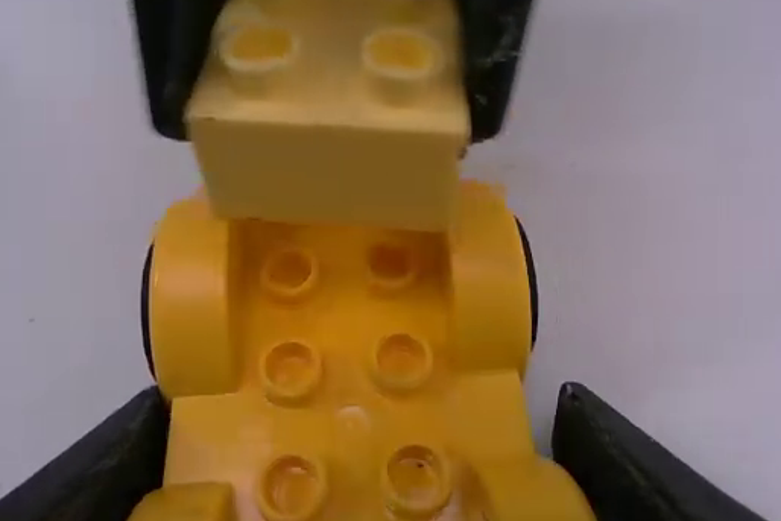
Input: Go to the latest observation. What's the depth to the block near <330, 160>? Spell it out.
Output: Seven centimetres.
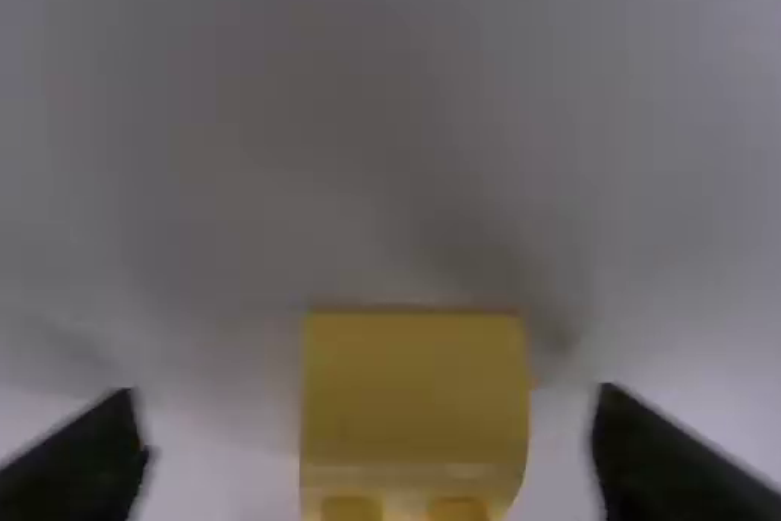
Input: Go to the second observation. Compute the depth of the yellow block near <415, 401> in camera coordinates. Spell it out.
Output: Eight centimetres.
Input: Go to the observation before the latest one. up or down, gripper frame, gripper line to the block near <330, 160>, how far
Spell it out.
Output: Up five centimetres.
